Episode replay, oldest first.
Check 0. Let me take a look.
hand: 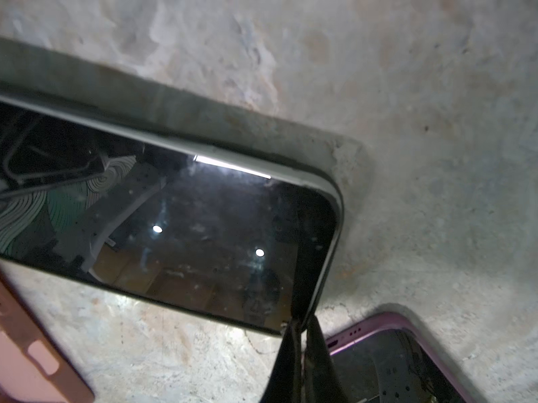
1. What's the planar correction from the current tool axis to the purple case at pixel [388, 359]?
Translate 3.9 cm to the right and 1.8 cm down.
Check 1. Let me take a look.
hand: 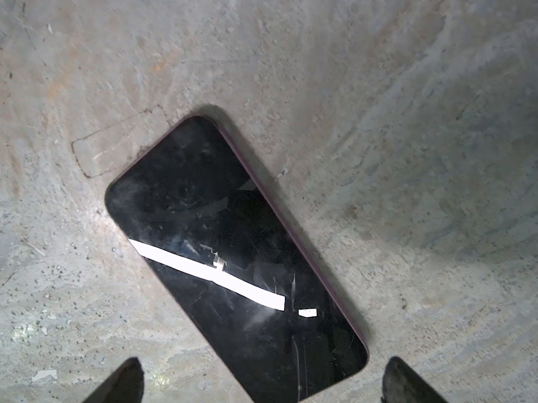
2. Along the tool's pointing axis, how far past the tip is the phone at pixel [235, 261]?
5.5 cm in the pointing direction.
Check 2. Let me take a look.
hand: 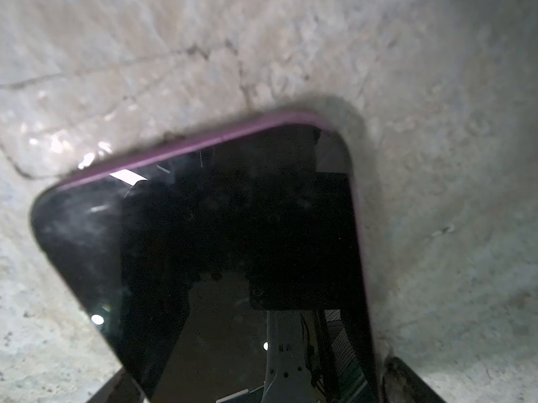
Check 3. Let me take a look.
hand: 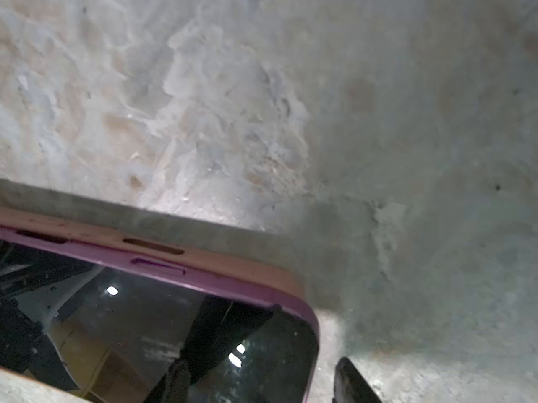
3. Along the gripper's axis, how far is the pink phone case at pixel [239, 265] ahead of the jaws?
1.2 cm ahead.
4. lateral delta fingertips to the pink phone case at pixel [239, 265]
About 0.6 cm to the left, I think.
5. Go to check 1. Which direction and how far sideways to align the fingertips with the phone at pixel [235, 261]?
Looks like 1.1 cm to the left.
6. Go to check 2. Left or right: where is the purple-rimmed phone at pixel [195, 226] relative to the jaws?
Left!
